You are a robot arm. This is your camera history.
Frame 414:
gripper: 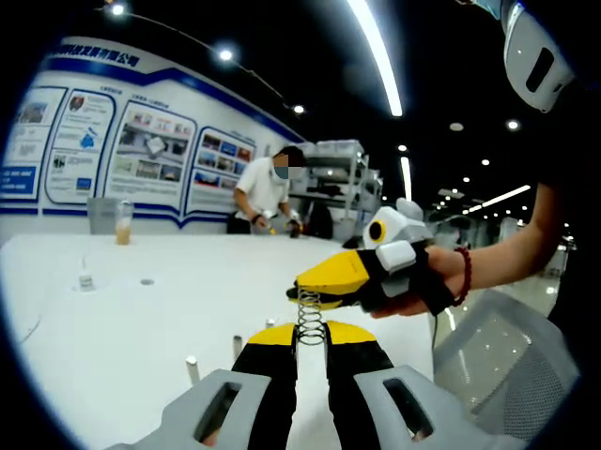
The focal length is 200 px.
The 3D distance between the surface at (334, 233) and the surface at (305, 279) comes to 244.8 cm.
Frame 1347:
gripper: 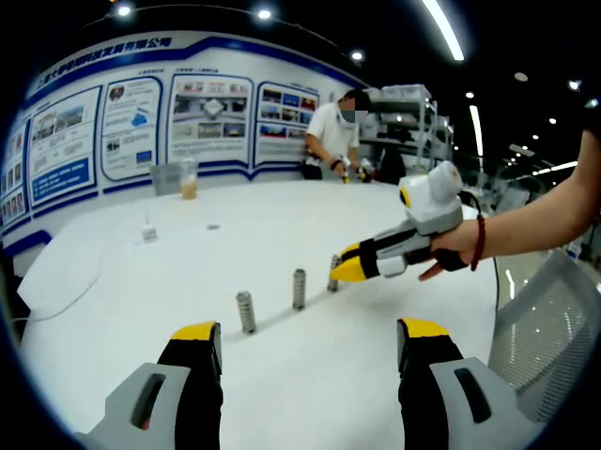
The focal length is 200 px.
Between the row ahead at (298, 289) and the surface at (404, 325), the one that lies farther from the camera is the row ahead at (298, 289).
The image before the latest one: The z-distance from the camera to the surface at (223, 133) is 221.6 cm.
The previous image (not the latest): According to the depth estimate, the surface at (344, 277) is 13.1 cm from the camera.
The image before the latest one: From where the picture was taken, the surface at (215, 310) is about 34.7 cm away.
